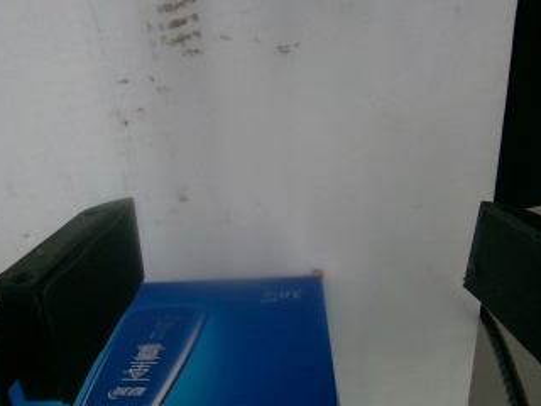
Distance of the blue box near (230,347) relative to the point at (384,158)? Answer in a sentence.
Answer: The blue box near (230,347) lies at a distance from the point at (384,158) of about 183 millimetres.
How far away does the blue box near (230,347) sit from the point where this was shot? Answer in a sentence.
Answer: The range from the camera to the blue box near (230,347) is 250 millimetres.
distance camera the point at (452,166)
Tell me briefly.
Answer: The point at (452,166) sits 292 millimetres from the camera.
Calculate the distance from the point at (315,354) to the point at (217,340). Answer in a sentence.
Answer: The point at (217,340) lies at a distance from the point at (315,354) of about 70 millimetres.
